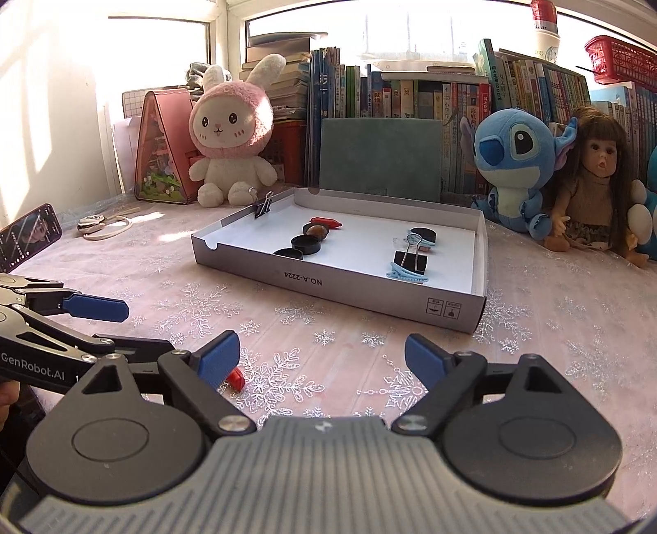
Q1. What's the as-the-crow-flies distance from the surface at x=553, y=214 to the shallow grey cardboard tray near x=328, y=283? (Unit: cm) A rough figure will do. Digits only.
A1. 35

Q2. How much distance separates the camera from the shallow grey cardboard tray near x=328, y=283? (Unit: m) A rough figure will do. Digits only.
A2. 0.26

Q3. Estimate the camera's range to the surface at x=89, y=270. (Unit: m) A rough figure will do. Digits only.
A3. 0.32

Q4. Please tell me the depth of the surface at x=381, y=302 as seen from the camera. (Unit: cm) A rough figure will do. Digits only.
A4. 24

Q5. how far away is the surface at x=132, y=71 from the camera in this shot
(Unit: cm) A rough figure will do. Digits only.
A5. 55

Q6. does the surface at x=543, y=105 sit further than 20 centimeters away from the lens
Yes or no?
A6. yes

